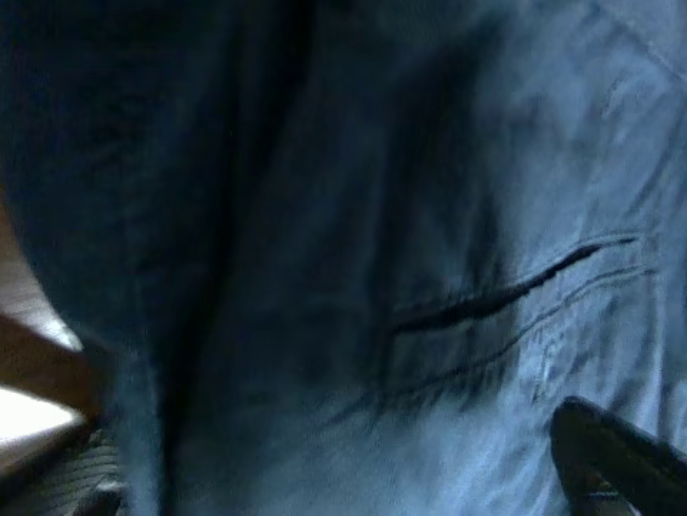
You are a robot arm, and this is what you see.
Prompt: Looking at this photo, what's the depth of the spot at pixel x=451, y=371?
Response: 0.149 meters

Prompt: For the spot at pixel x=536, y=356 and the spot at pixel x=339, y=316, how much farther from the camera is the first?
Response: 0.054 meters

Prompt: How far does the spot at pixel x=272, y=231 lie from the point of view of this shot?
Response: 0.099 meters

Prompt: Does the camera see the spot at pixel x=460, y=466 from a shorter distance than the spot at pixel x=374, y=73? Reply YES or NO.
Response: NO

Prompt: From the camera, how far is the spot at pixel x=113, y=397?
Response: 0.089 meters

